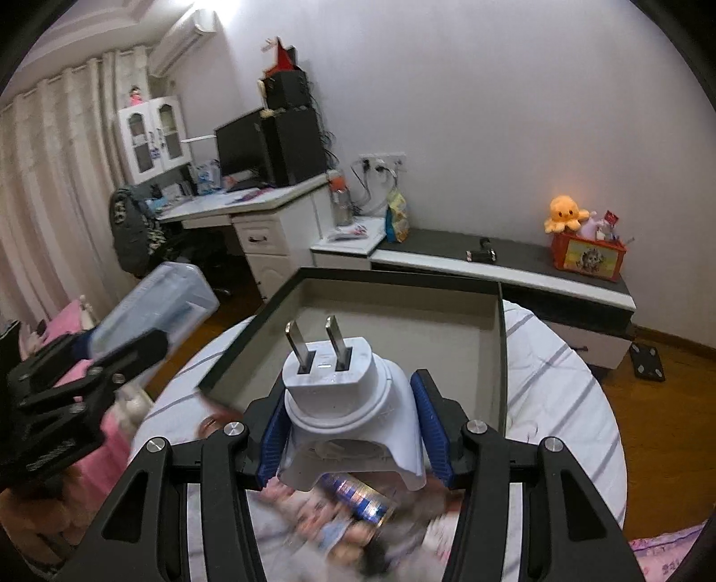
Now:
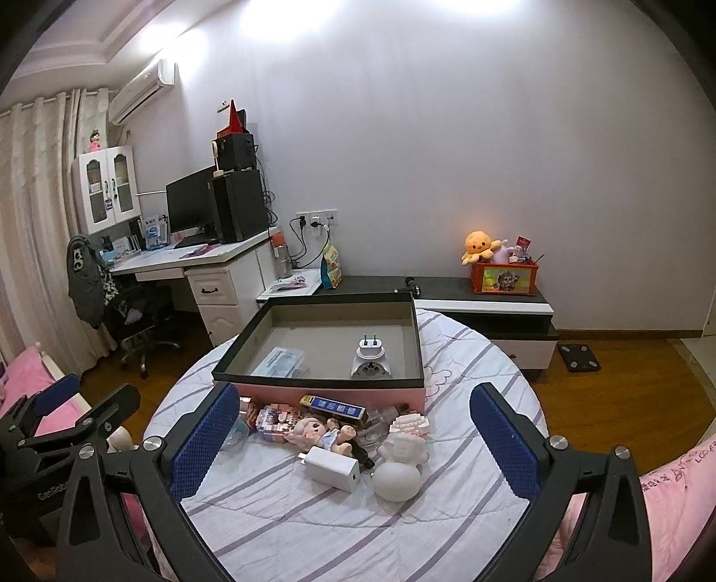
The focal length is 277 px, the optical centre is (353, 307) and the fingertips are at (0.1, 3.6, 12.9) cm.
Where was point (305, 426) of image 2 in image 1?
[301, 507]
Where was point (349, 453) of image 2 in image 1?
[356, 564]
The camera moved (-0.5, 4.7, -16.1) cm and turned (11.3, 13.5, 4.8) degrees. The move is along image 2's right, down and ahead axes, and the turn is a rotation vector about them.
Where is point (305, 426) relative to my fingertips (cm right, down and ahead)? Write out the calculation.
In image 1: (301, 507)
Lens distortion: too large to triangulate
Depth ≈ 28.3 cm
Right of the camera ≈ -5.3 cm
Down from the camera ≈ 13.2 cm
From the fingertips = (right, down, depth) - fingertips = (-5.3, 13.2, 28.3) - (0.1, 3.6, 12.9) = (-5.4, 9.6, 15.4) cm
Between the fingers? no
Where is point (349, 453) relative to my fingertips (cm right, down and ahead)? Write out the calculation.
In image 1: (356, 564)
Lens distortion: too large to triangulate
Depth ≈ 25.3 cm
Right of the camera ≈ -0.3 cm
Down from the camera ≈ 14.8 cm
From the fingertips = (right, down, depth) - fingertips = (-0.3, 14.8, 25.3) - (0.1, 3.6, 12.9) = (-0.4, 11.2, 12.4) cm
Between the fingers? no
